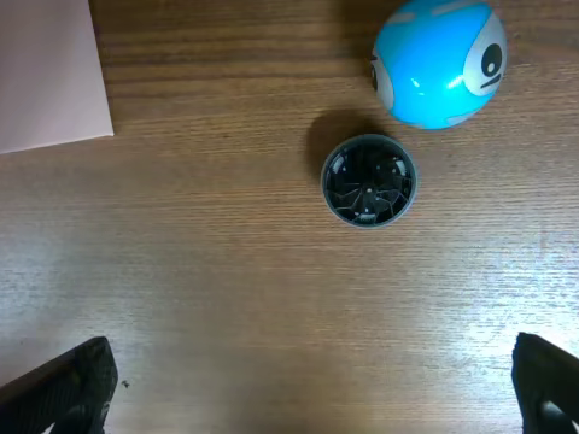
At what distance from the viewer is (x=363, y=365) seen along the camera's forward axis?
27.5cm

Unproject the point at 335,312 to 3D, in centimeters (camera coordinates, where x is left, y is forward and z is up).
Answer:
(-3.2, 26.6, -6.5)

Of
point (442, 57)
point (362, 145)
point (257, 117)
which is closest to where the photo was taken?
point (442, 57)

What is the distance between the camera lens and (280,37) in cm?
22.0

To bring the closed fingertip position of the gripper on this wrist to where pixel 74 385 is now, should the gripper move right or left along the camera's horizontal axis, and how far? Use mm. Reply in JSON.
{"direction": "left", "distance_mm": 48}

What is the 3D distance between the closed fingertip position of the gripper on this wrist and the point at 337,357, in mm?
195

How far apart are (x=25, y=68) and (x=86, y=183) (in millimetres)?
97

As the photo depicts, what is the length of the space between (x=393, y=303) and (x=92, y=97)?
0.738ft

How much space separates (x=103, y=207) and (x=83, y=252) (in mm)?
39

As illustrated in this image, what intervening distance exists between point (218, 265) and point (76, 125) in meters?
0.120

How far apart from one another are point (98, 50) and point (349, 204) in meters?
0.176

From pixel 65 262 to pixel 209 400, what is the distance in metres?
0.149

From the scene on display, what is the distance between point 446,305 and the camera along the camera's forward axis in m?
0.253

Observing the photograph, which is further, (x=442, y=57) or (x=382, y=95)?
(x=382, y=95)

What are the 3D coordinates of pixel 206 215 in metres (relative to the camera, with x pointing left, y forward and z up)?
(0.054, 0.259, 0.001)

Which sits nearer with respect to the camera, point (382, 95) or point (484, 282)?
point (382, 95)

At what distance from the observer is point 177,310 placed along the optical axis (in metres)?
0.284

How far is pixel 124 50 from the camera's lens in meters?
0.235

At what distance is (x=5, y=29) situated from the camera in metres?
0.170

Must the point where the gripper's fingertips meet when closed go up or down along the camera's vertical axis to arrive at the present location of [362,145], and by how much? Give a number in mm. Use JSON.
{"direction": "up", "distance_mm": 73}

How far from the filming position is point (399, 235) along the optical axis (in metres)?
0.244

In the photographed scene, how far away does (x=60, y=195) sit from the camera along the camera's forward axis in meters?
0.271

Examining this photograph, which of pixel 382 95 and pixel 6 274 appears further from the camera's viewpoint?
pixel 6 274

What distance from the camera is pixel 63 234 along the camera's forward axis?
27.9 cm

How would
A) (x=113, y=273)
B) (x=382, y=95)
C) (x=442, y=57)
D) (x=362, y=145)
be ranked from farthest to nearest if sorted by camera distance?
(x=113, y=273) → (x=362, y=145) → (x=382, y=95) → (x=442, y=57)

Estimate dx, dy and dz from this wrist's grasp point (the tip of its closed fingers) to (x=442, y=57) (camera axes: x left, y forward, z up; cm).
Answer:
(-6.0, 6.4, 10.1)

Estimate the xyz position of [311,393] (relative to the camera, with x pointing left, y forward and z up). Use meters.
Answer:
(-0.017, 0.289, -0.131)
